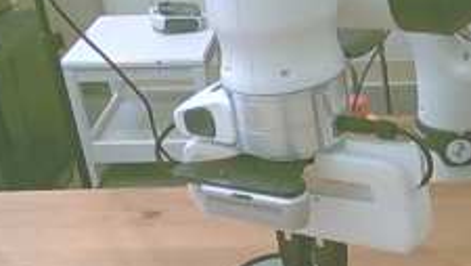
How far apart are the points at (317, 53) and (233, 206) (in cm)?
16.2
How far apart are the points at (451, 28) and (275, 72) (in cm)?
13.0
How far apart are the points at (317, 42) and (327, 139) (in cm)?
6.8
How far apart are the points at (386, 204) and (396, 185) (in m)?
0.018
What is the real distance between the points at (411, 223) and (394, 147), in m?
0.055
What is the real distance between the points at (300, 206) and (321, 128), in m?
0.075
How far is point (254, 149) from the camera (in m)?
0.564
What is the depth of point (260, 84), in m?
0.532
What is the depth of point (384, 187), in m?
0.557
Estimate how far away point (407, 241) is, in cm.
57.5
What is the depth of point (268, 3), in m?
0.500
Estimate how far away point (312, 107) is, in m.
0.543
